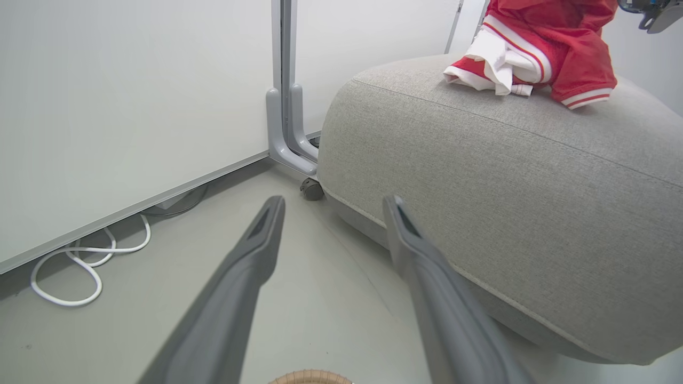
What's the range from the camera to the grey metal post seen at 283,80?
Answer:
about 66.0 centimetres
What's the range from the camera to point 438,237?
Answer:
about 38.6 centimetres
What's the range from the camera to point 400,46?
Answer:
about 100.2 centimetres
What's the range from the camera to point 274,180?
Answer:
about 72.6 centimetres
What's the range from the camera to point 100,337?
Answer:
about 36.6 centimetres
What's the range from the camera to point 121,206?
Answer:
about 46.7 centimetres
